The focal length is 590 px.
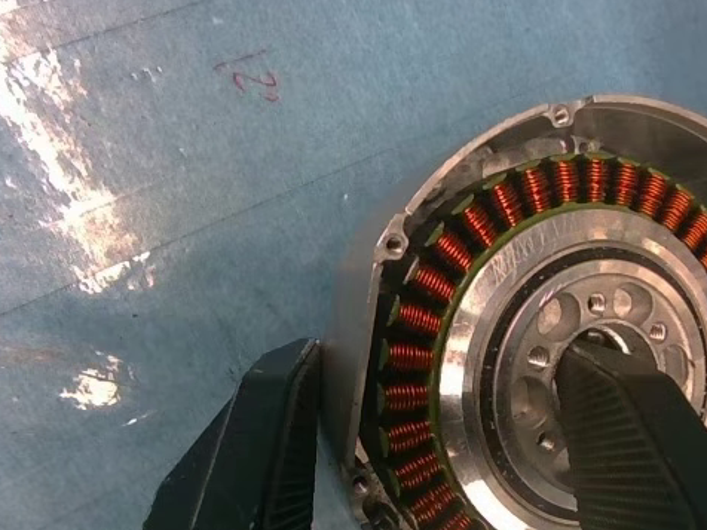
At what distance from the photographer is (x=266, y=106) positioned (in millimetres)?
120

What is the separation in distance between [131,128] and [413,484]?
8.2 cm

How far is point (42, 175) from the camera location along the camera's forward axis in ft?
0.350

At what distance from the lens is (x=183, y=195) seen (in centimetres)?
11.4

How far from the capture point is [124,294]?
0.110m

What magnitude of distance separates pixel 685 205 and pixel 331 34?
7.8 cm

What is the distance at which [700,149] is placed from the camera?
115mm

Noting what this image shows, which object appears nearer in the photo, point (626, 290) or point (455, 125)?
point (626, 290)

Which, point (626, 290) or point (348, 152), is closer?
point (626, 290)

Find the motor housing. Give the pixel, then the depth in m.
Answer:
(528, 401), 0.098 m

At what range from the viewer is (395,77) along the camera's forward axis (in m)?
0.130

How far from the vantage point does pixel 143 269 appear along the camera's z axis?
0.111 meters

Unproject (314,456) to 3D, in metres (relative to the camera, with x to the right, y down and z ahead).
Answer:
(-0.006, 0.030, 0.090)

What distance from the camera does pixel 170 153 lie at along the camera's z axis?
114 millimetres

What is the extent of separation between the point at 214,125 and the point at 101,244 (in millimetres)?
31

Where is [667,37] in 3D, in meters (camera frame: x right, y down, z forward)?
(0.084, -0.061, 0.156)

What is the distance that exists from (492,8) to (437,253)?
0.075 metres
